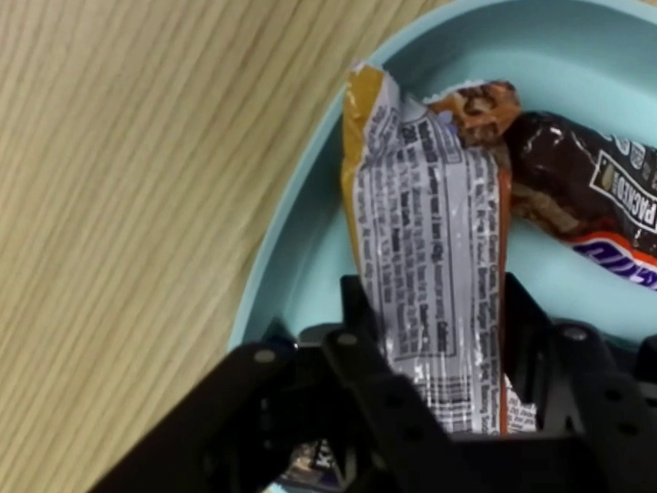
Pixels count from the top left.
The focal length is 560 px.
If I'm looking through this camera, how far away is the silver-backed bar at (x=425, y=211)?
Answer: around 5.3 inches
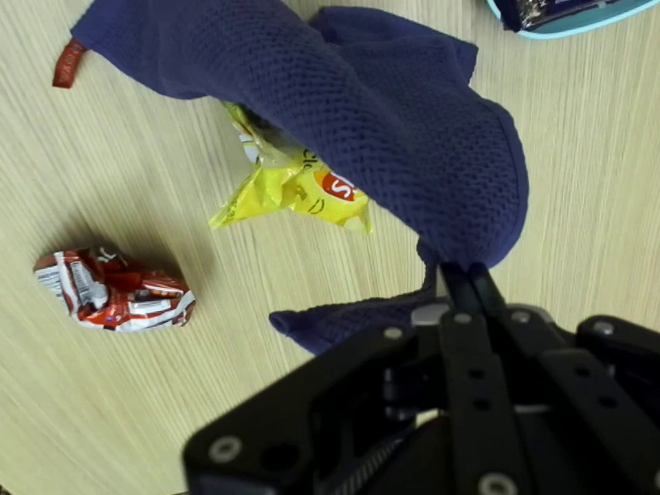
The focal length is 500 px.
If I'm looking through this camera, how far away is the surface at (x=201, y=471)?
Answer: around 3.3 inches
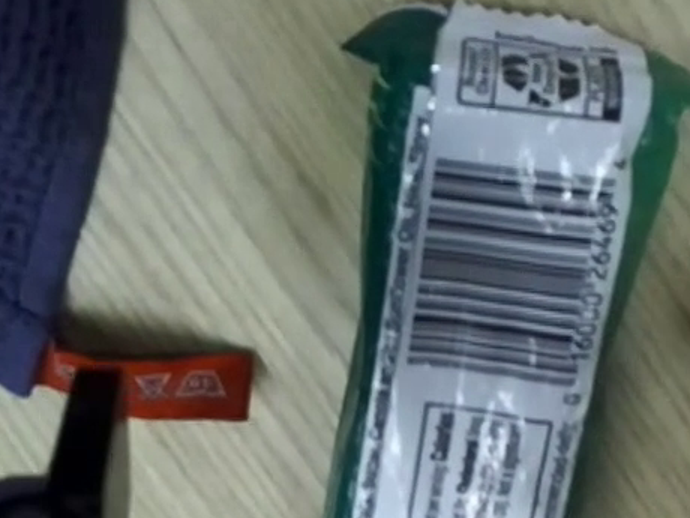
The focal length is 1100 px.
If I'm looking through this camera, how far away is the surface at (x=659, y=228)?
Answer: around 7.3 inches
